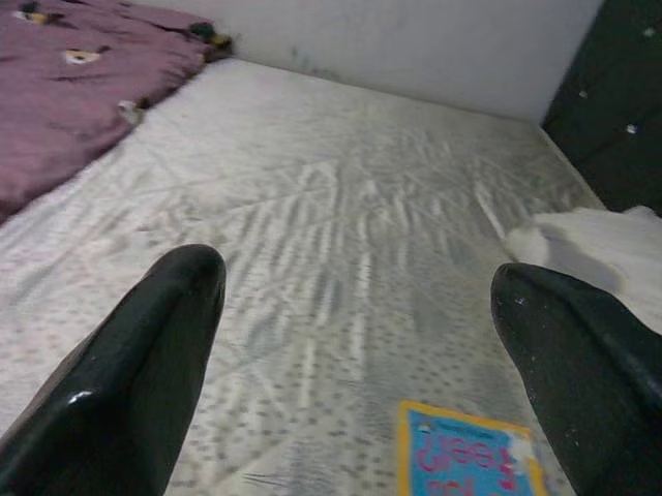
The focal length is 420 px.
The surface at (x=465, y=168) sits 1.030 meters from the camera.
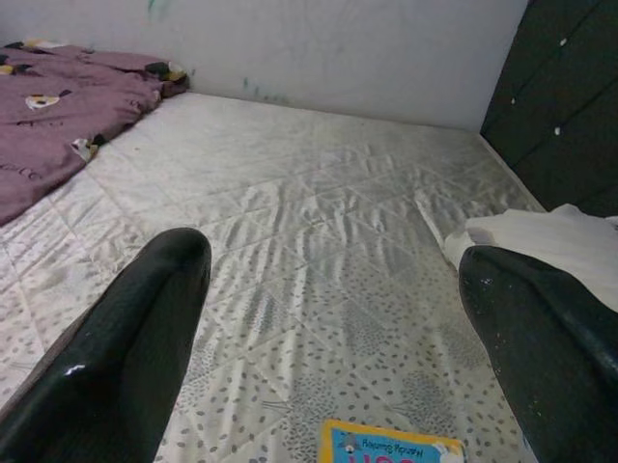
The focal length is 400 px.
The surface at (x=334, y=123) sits 1.288 meters from the camera.
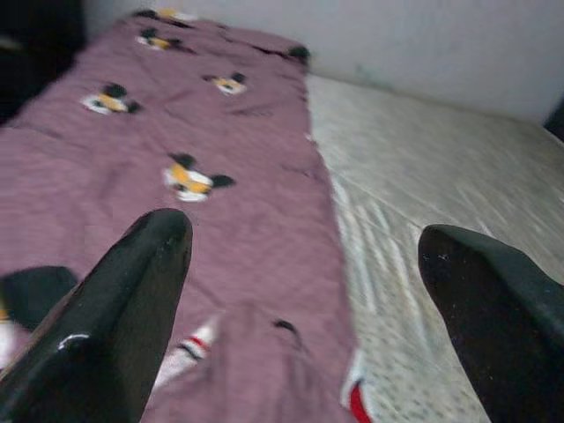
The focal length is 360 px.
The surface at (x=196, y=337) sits 0.427 meters from the camera.
